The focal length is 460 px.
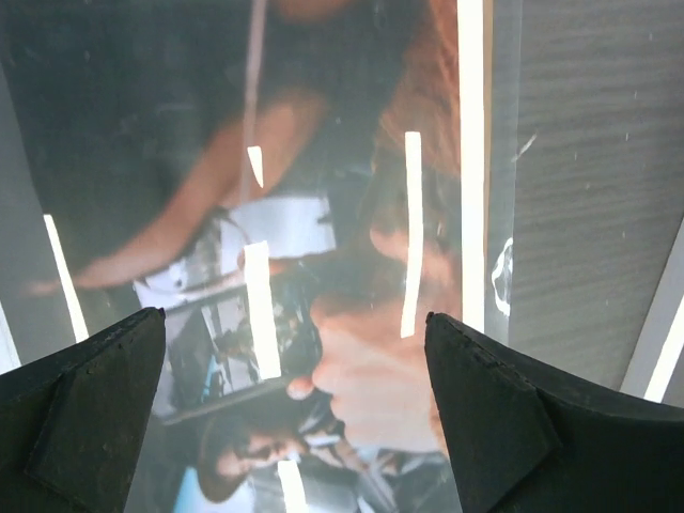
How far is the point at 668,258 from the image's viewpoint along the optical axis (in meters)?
0.38

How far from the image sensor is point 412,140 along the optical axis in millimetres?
276

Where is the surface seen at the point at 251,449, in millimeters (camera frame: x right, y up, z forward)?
(-58, -124, 290)

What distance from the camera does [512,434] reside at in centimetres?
9.0

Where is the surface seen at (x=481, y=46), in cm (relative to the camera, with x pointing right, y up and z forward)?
(8.1, 12.2, 27.7)

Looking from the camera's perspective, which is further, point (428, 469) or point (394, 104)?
point (428, 469)

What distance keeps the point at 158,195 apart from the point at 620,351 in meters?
0.37

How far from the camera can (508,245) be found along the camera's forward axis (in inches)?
12.63

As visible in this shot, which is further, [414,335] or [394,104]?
[414,335]

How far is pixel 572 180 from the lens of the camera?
327 mm

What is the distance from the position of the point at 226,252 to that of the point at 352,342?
0.328ft

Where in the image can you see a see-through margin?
[502, 160]

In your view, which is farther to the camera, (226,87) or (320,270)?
(320,270)

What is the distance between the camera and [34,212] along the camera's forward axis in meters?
0.22

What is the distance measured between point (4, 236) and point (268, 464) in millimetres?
206

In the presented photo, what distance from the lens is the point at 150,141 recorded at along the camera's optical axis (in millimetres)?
227

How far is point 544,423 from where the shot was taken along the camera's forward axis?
7.8 centimetres

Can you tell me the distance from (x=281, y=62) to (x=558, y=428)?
218 mm
